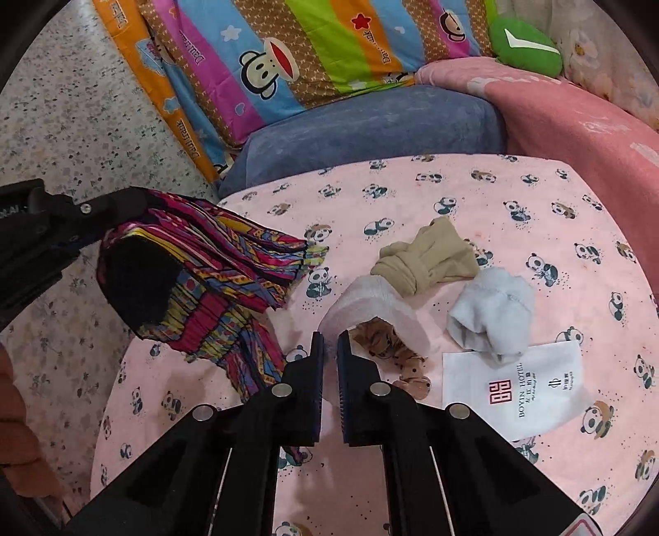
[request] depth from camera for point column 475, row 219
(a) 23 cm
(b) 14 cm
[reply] a
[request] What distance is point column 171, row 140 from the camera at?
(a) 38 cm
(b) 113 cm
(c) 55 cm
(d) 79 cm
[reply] c
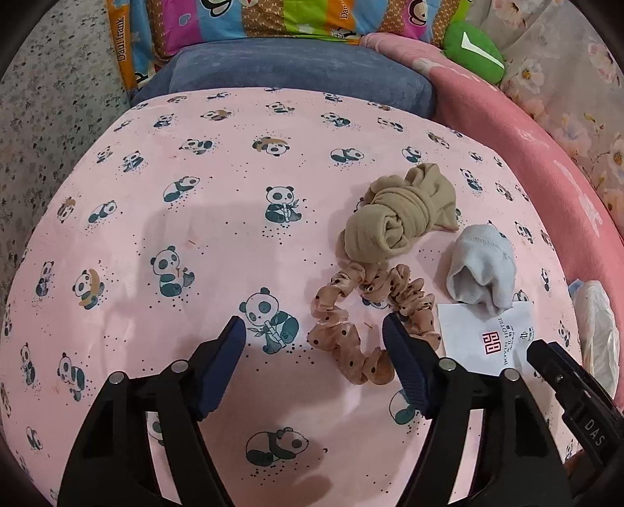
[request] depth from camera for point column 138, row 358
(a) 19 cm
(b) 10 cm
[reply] b
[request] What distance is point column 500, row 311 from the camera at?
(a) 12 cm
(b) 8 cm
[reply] a
